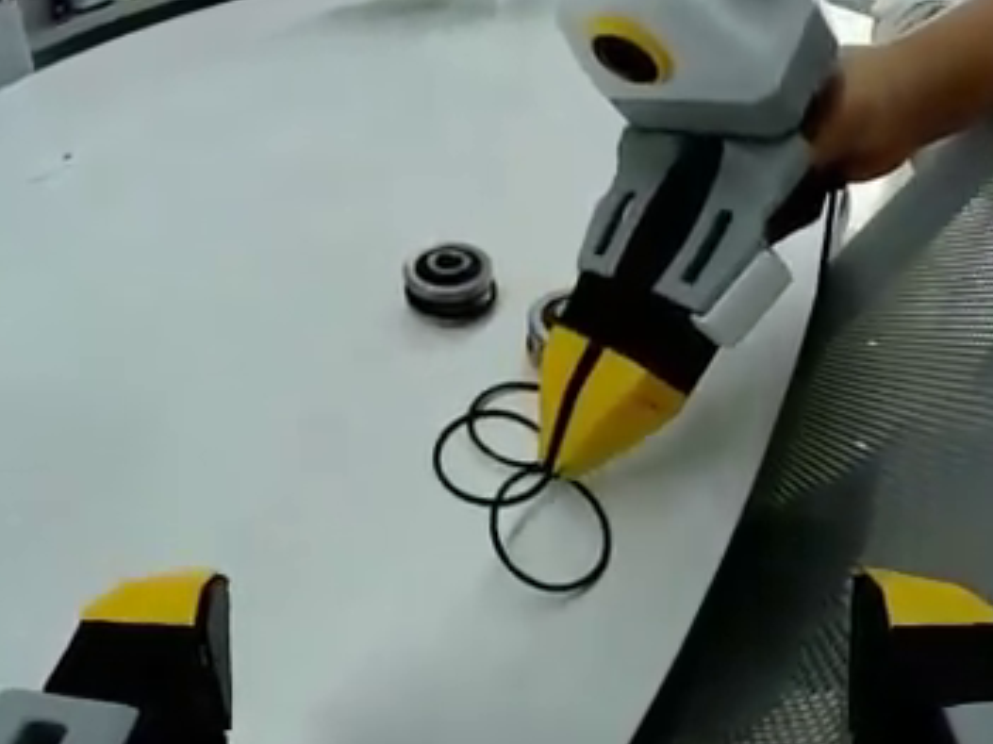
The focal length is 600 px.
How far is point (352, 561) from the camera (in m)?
0.17
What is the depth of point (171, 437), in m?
0.20
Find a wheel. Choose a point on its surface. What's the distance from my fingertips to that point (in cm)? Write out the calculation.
Where the fingertips would meet: pixel (582, 593), depth ~ 11.6 cm
Wheel: pixel (451, 275), depth ~ 26.4 cm
Forward = object depth - fingertip depth = 26.4 - 11.6 = 14.8 cm
Right of the fingertips ~ -5.5 cm
Down from the fingertips ~ -7.5 cm
Total distance = sqrt(forward**2 + right**2 + down**2) = sqrt(14.8**2 + (-5.5)**2 + (-7.5)**2) = 17.5 cm
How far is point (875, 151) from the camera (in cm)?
20.9
